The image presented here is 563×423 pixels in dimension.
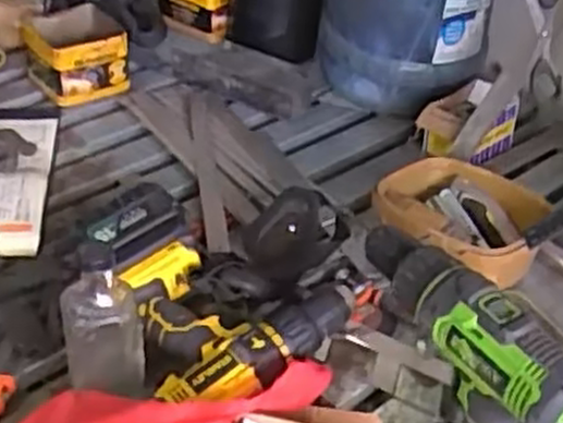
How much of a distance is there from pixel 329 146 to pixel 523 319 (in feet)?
2.065

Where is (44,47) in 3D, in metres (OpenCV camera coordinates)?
(-0.329, -0.228, 1.233)

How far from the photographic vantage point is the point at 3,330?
87.2 centimetres

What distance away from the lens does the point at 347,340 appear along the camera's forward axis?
874 mm

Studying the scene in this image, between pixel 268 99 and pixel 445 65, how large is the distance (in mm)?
251

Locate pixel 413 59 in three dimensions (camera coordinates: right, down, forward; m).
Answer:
(0.179, -0.204, 1.147)

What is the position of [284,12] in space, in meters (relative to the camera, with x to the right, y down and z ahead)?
(0.007, -0.293, 1.277)

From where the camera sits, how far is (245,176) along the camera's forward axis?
3.625 feet

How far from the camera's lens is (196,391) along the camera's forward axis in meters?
0.752

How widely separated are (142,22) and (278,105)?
0.769 ft

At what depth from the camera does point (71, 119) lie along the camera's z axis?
1.223 meters

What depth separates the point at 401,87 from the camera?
1.188 m

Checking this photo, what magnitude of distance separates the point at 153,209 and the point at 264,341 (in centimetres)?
21.3

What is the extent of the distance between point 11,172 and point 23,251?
0.400ft

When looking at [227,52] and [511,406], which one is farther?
[227,52]

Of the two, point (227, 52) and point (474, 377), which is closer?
point (474, 377)

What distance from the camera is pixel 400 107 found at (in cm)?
120.7

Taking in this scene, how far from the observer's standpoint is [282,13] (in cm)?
127.9

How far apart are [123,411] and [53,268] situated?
0.250 metres

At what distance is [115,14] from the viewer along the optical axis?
1.239 metres
